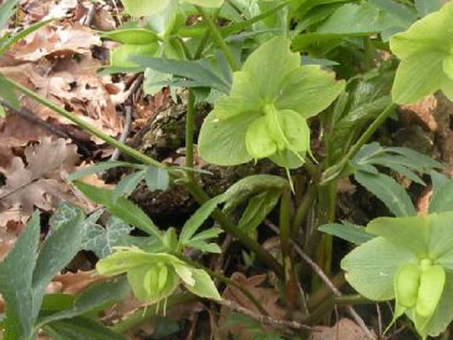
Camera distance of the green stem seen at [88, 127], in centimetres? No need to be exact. 34
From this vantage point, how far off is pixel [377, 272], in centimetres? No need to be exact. 30
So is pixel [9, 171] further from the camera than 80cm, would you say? No
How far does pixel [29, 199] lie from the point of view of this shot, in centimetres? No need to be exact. 47
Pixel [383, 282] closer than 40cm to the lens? Yes
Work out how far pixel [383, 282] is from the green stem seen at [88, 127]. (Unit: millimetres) 117
